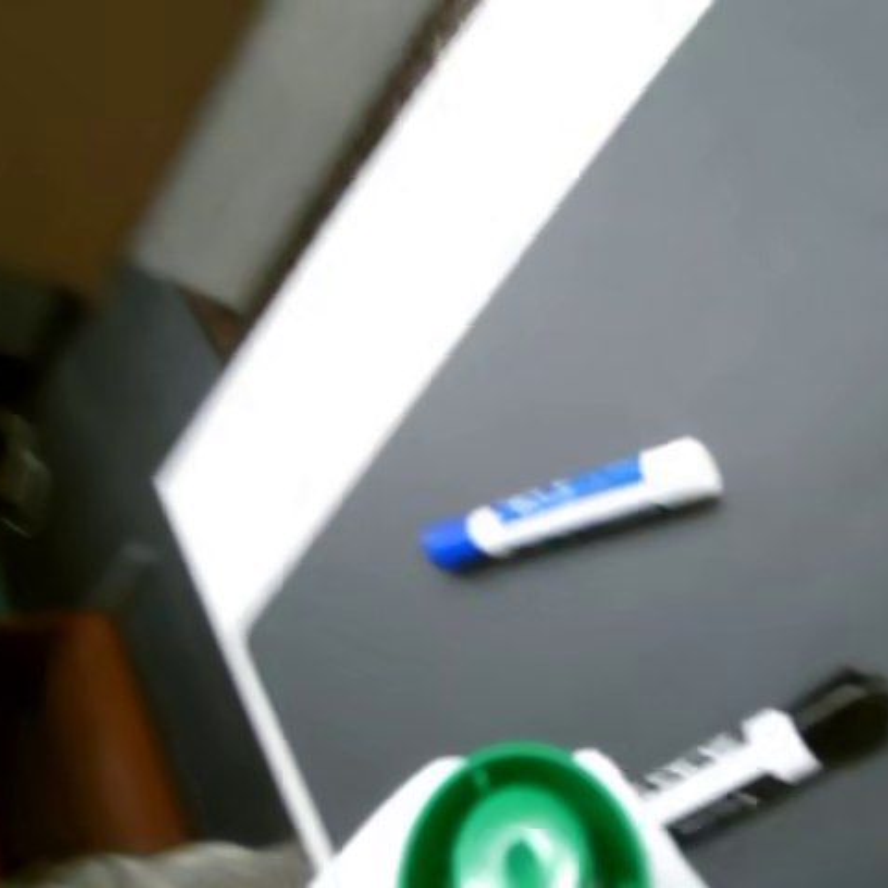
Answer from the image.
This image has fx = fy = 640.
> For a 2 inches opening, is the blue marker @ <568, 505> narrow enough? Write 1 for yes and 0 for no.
1
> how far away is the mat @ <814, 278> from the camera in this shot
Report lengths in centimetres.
21.4 centimetres, roughly.
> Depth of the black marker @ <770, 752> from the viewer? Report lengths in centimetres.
I'd estimate 18.8 centimetres.
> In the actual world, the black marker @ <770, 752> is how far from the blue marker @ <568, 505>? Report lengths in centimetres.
About 10.0 centimetres.
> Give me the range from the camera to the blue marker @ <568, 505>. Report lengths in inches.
9.4 inches or so.
